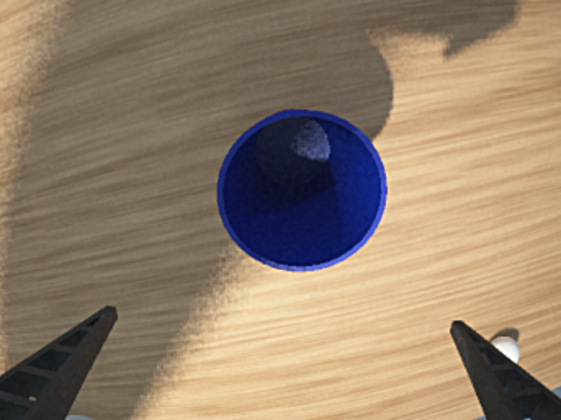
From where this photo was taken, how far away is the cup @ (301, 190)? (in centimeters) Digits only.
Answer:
29.1
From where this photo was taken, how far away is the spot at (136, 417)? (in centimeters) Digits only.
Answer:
39.4
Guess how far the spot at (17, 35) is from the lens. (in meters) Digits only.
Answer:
0.254
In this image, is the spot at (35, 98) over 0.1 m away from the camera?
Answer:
Yes.
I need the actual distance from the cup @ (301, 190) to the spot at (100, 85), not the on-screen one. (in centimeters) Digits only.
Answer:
16.6
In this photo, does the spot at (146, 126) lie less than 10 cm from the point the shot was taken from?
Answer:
No.
